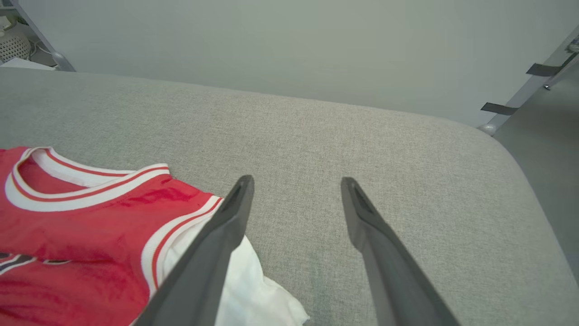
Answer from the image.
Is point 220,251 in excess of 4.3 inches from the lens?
Nope
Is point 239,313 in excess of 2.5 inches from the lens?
Yep
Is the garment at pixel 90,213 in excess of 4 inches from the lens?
Yep
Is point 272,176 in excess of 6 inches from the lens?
Yep
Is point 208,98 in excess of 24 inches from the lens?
Nope
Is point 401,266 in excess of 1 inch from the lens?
Yep
